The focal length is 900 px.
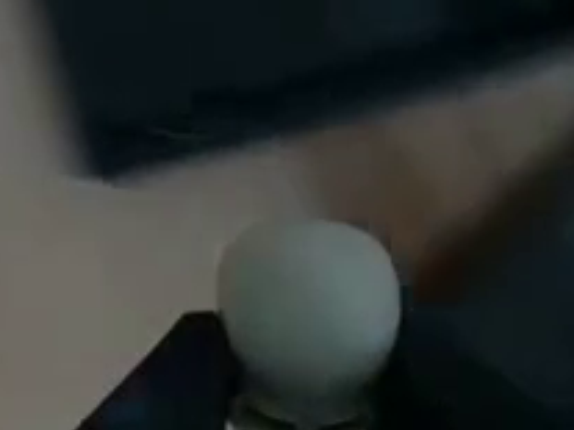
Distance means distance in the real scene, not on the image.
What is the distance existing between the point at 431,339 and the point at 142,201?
0.405 feet

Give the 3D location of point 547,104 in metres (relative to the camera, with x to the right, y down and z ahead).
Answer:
(0.070, -0.030, 0.253)

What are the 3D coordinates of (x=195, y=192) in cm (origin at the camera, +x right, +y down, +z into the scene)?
(-2.2, -0.5, 21.7)

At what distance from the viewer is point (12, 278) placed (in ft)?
0.658

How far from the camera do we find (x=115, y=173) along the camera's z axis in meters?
0.155

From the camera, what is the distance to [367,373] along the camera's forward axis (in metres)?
0.102

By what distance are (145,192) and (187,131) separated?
5.4 cm

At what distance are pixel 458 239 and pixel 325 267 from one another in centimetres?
14.6

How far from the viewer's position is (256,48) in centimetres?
22.1

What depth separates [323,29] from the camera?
0.228m

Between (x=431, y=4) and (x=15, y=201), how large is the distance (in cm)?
11.8

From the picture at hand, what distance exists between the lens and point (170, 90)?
0.213 metres

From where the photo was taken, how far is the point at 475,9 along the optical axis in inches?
9.63

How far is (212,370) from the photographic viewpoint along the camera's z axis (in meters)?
0.088

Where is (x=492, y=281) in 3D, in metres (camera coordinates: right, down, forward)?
(0.043, 0.014, 0.196)

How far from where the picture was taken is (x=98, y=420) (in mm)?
75
